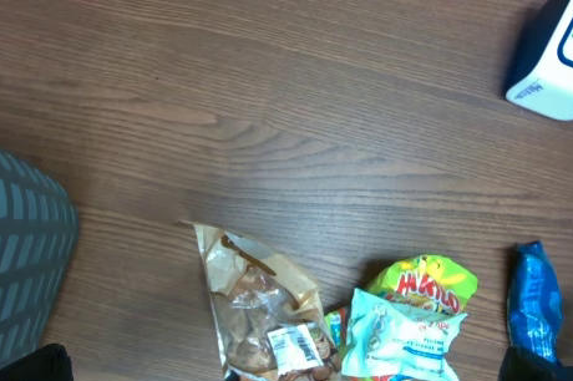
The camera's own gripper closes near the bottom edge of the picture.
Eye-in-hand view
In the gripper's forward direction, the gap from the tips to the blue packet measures 27.8cm.
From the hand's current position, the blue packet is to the right.
